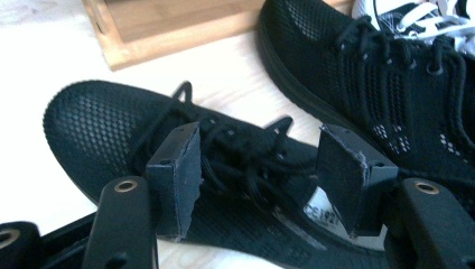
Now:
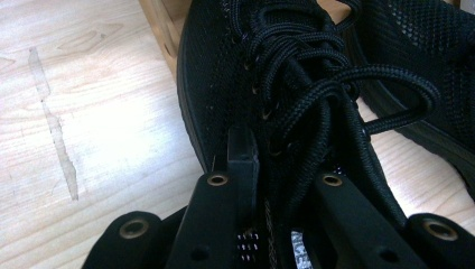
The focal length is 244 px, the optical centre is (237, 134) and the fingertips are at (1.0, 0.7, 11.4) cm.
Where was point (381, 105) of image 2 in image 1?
[284, 84]
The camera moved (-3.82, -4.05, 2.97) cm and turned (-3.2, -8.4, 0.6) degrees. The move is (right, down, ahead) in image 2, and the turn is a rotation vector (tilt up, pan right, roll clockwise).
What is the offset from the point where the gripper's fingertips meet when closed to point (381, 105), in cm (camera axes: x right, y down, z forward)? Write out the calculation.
In image 1: (284, 84)
Lens distortion: small
Without the rotation = (284, 84) rotated by (3.2, 8.4, -0.6) degrees = (323, 67)
Disparity in x = 323 − 381 = -58 px
Pixels from centre = 323 − 237 = 86 px
Depth = (focal length × move right − pixels from centre × move ahead) ÷ disparity = (244 × (-3.82) − 86 × 2.97) ÷ (-58) = (-932.08 − 255.42) ÷ (-58) = -1187.5 ÷ (-58) = 20.5 cm
Right of the camera = (x − centre x) × depth ÷ focal length = (381 − 237) × 20.5 ÷ 244 = 12.1 cm
Down from the camera = (y − centre y) × depth ÷ focal length = (105 − 134) × 20.5 ÷ 244 = -2.4 cm
From the fingertips = (right, down, depth) − fingertips = (12.1, -2.4, 20.5) − (1.0, 0.7, 11.4) = (11.1, -3.1, 9.1) cm
Between the fingers? no
